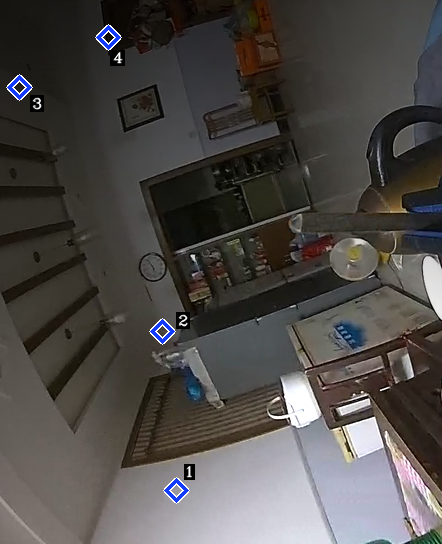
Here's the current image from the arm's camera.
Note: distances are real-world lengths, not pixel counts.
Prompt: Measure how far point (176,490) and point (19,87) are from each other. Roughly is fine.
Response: Roughly 3.9 meters

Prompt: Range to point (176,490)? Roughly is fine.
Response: Roughly 2.2 meters

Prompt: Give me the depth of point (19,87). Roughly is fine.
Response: Roughly 3.1 meters

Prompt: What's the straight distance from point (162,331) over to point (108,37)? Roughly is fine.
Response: Roughly 4.1 meters

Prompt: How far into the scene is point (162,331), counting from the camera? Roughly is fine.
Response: Roughly 4.9 meters

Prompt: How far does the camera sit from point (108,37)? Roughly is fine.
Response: Roughly 4.1 meters

